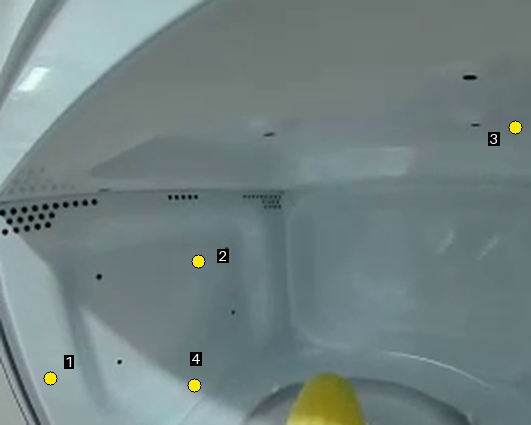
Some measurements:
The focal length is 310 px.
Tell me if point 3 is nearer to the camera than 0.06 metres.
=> no
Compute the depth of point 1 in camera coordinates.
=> about 0.156 metres
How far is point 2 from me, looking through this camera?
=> about 0.274 metres
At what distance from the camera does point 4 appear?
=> about 0.244 metres
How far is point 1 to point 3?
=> about 0.291 metres
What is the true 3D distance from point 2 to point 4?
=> about 0.111 metres
